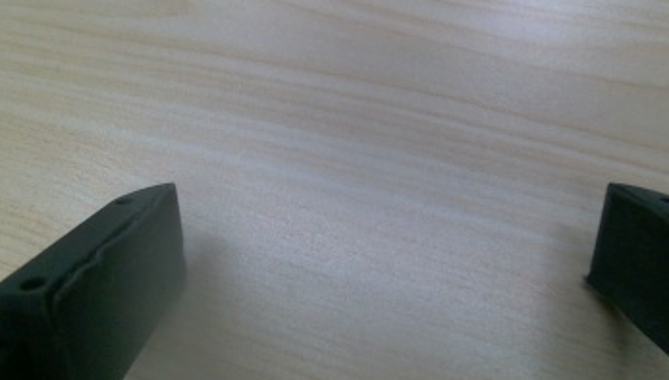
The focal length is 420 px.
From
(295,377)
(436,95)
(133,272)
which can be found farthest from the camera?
(436,95)

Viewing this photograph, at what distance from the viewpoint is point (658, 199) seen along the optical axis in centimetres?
7.0

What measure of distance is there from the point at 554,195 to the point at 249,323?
0.083 metres

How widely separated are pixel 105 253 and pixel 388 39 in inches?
3.90

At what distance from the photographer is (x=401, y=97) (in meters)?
0.118

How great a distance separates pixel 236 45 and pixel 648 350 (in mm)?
132

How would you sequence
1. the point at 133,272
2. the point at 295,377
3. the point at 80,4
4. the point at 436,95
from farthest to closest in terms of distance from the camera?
the point at 80,4 > the point at 436,95 > the point at 295,377 > the point at 133,272

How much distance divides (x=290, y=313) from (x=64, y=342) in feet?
0.180

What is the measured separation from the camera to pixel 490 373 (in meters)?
0.094

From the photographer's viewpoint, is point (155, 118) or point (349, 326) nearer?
point (349, 326)

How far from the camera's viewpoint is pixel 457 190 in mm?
109

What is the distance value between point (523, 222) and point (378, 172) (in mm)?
39

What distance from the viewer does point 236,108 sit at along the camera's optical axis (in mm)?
122

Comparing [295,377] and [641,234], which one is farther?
[295,377]

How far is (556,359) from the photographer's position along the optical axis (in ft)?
0.309

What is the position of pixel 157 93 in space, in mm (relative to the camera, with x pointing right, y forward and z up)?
(-53, 126, 29)

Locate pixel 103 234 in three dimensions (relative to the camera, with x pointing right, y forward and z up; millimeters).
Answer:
(-34, 63, -6)

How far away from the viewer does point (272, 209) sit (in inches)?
4.39

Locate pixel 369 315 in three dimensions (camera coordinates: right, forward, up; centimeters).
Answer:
(0.8, 10.0, -3.0)

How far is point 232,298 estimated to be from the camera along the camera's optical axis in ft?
0.340

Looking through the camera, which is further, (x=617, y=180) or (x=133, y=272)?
(x=617, y=180)

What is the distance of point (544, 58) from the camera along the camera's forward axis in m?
0.120

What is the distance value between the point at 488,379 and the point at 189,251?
78mm
